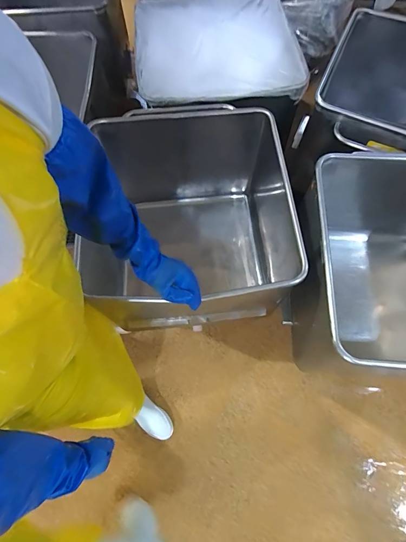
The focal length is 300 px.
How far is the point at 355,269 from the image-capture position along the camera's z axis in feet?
4.38

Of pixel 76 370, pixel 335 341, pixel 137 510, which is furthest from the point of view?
pixel 137 510

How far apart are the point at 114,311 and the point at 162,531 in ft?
2.68

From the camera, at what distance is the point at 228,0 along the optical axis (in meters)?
1.36

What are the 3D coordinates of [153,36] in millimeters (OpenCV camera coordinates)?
(-204, -967, 1256)

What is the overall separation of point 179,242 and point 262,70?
783 millimetres

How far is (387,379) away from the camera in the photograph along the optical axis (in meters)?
1.30

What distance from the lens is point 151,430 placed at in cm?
122.5

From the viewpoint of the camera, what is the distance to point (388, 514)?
112.7 cm

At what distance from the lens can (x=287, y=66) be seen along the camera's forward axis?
120.1 centimetres

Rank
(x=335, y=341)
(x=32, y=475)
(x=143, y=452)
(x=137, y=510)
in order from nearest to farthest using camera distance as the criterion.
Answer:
(x=32, y=475) → (x=335, y=341) → (x=137, y=510) → (x=143, y=452)

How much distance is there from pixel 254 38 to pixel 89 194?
1256 millimetres

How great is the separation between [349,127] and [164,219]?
84.8cm

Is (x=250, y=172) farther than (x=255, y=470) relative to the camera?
Yes

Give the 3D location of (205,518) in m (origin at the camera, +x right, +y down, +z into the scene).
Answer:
(0.009, 0.915, 1.124)

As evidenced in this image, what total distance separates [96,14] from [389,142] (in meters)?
1.39

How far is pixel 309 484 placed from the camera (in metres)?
1.18

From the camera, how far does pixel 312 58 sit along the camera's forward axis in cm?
158.2

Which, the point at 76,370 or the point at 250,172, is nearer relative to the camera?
the point at 76,370

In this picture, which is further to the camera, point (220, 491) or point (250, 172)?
point (250, 172)

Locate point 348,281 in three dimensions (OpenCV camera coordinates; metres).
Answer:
(0.614, 0.045, 1.285)

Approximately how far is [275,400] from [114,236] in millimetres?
1070

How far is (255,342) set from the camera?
138.1cm
